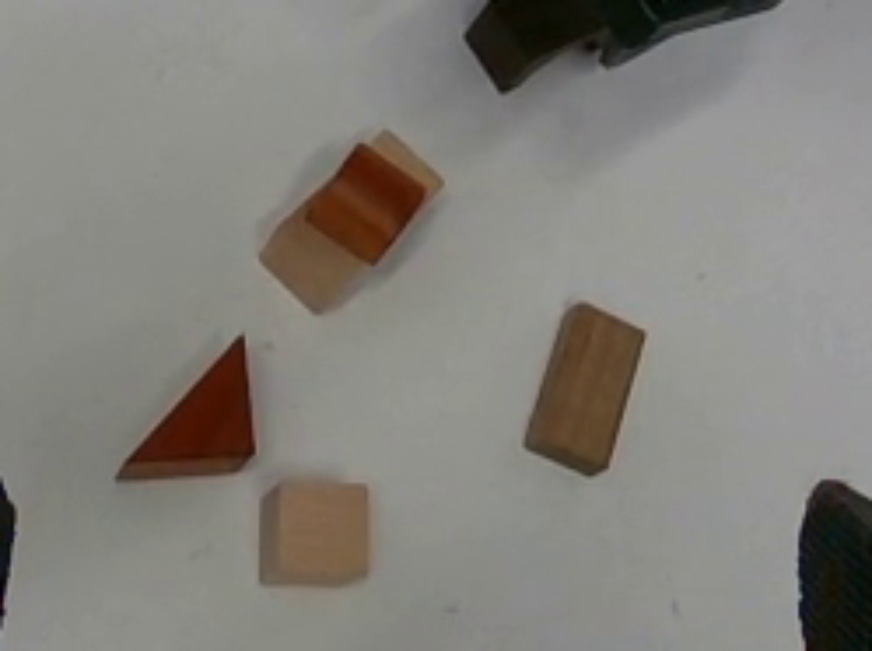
Input: Quick one: is the tan cube at pixel (309, 519) under 2 centimetres wide?
Output: nope
Input: i need the depth for the tan cube at pixel (309, 519)
Measure in cm. A rough figure will do.
Output: It's about 44 centimetres away.
